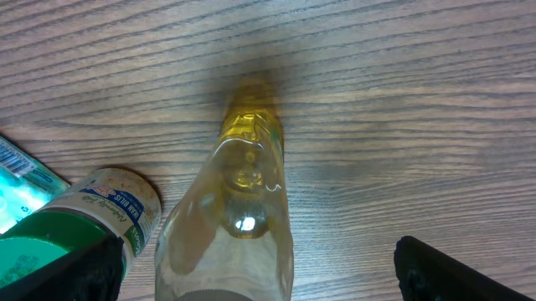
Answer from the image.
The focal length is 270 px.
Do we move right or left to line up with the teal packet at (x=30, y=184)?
Left.
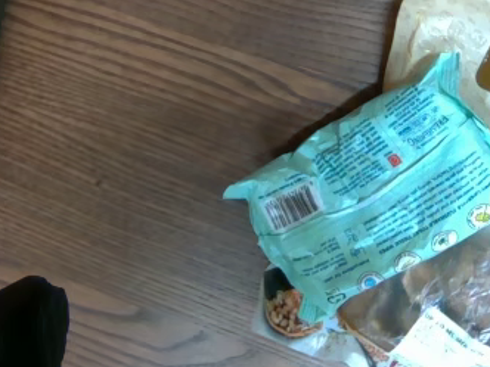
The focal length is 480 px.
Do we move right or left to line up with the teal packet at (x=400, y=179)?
Right.
